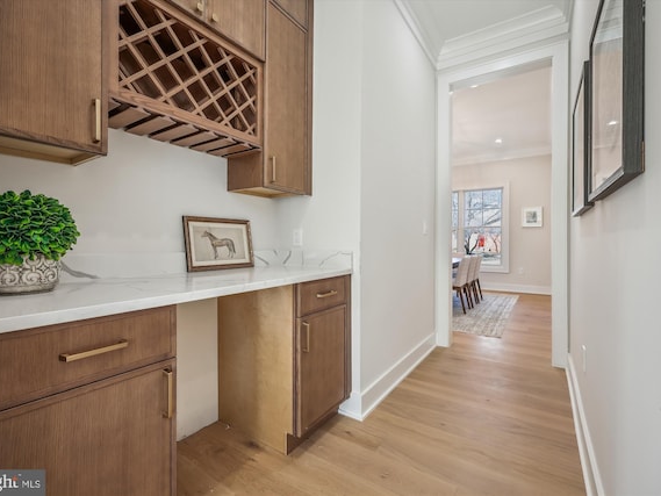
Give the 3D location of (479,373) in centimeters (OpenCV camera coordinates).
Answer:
(113, 95, 244)

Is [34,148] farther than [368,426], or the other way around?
[368,426]

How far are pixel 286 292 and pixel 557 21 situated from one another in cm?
300

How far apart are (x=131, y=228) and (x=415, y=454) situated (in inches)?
66.1

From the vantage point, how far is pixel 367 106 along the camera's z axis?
1916 millimetres

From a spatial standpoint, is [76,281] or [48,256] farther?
[76,281]

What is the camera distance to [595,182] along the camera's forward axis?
1.31 meters

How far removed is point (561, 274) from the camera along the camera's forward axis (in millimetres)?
2588

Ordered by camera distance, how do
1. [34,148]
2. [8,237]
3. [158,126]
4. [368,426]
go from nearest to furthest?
1. [8,237]
2. [34,148]
3. [158,126]
4. [368,426]

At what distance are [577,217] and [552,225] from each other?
27.7 inches

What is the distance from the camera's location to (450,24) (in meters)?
2.66

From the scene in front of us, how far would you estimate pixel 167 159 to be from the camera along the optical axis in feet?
5.26

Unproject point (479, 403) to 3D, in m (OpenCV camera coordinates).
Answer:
(0.93, 0.97, 1.99)

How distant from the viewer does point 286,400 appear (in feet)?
5.05

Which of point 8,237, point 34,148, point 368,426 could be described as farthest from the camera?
point 368,426

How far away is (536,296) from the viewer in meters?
5.86

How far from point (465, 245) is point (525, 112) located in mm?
3100

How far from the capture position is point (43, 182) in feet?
4.00

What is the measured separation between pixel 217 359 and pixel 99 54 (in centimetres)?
148

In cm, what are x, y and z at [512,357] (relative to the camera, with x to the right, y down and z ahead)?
(158, 95, 277)

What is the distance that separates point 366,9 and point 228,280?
5.70 ft

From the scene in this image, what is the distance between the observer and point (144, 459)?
3.20 feet

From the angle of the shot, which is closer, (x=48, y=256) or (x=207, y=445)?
(x=48, y=256)
